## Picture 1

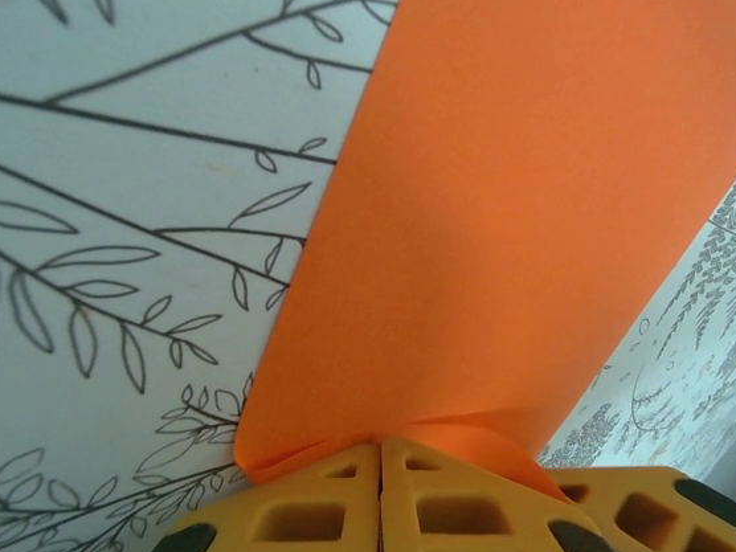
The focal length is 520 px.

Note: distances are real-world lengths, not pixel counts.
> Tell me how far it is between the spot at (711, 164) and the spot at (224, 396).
I'd say 10.7cm.
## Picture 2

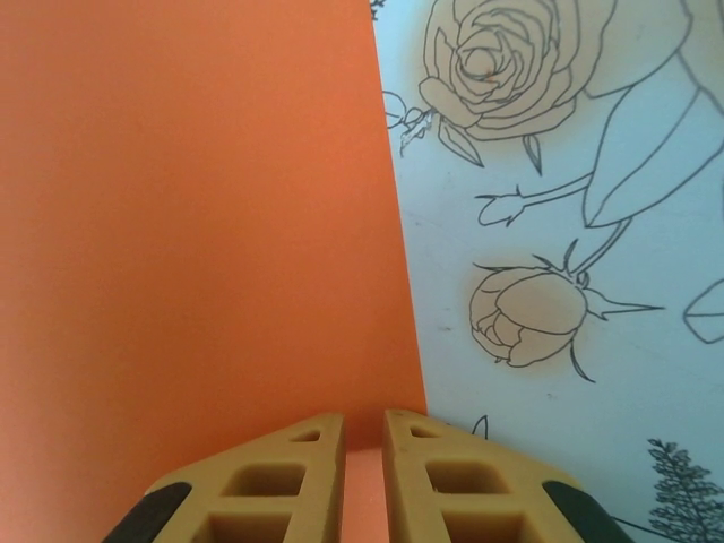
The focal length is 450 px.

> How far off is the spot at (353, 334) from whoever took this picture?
Approximately 9.0cm.
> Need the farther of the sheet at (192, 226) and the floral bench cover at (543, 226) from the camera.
I think the sheet.
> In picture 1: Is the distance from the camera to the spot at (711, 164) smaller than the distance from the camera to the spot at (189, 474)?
nope
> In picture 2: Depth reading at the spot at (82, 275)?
10.5cm, roughly.
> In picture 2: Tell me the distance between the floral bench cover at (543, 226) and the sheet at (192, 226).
Around 6.8cm.
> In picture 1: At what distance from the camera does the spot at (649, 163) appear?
Somewhere near 9.5cm.
